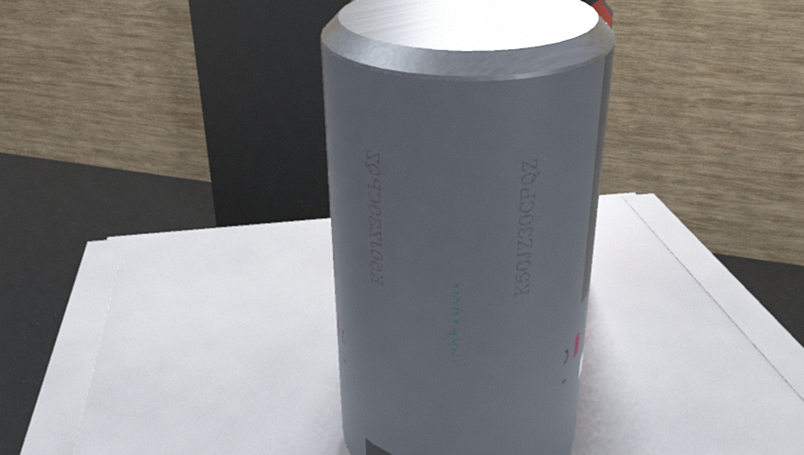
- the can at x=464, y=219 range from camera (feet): 0.6
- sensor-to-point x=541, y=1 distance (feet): 0.7
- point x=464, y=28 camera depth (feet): 0.6
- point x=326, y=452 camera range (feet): 0.8
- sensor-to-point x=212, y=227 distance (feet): 10.3
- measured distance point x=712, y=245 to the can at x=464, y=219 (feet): 9.6
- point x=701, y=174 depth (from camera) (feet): 9.2
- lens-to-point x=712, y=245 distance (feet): 9.6
